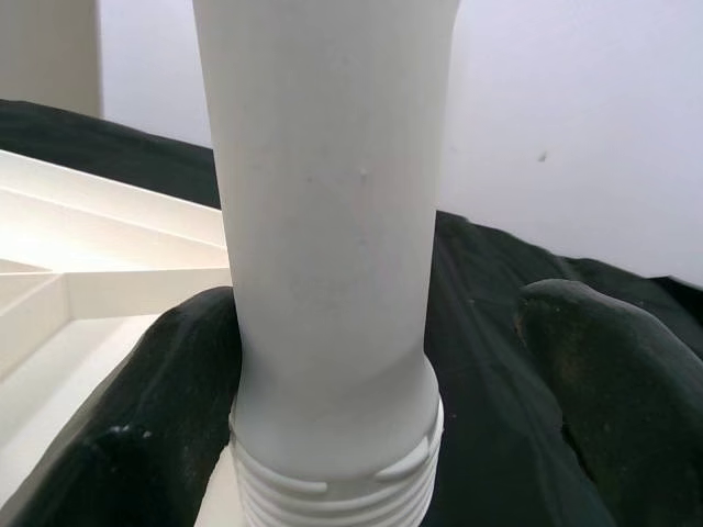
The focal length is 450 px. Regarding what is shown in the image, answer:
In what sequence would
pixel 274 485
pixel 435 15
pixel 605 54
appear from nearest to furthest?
1. pixel 435 15
2. pixel 274 485
3. pixel 605 54

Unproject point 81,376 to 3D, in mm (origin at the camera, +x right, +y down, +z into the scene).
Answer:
(-134, 59, 220)

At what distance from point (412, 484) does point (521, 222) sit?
0.434 m

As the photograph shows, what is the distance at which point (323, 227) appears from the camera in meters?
0.067

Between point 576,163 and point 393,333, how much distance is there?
1.454 ft

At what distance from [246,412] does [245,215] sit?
0.126 feet

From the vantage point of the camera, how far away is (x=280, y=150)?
0.064 metres

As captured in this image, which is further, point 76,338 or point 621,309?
point 76,338

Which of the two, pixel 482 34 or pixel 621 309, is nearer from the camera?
pixel 621 309

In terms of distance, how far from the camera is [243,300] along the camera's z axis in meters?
0.078

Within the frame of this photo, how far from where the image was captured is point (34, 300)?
0.238 meters

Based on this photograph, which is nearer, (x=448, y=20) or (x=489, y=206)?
(x=448, y=20)

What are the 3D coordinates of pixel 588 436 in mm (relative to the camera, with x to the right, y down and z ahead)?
(39, 30, 73)

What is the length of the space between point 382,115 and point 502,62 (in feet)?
1.402

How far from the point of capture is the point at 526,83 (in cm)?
43.2

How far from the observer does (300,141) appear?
0.063 meters

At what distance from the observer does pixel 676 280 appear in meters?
0.467

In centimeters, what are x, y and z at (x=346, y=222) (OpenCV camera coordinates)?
(-0.1, -0.5, 6.7)

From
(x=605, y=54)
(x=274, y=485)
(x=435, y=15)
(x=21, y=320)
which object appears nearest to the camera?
(x=435, y=15)

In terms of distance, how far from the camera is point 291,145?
0.063 m

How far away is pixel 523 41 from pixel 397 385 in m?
0.435

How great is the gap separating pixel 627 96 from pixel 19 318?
507mm

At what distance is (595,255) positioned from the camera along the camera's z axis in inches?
18.69
